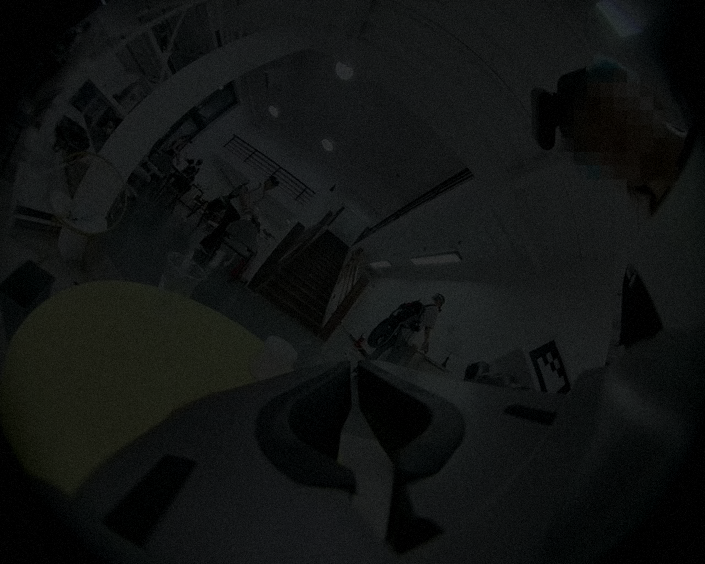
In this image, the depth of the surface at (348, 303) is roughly 8.7 feet.
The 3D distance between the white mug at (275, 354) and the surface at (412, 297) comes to 11.3 feet.
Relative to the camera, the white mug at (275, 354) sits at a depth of 1.1 feet.
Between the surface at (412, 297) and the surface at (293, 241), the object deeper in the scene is the surface at (412, 297).
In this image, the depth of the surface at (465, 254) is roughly 8.3 feet.
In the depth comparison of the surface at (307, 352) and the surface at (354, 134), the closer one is the surface at (307, 352).
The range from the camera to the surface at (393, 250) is 13.7 feet.
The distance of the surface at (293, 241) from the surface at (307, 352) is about 5.4 feet.
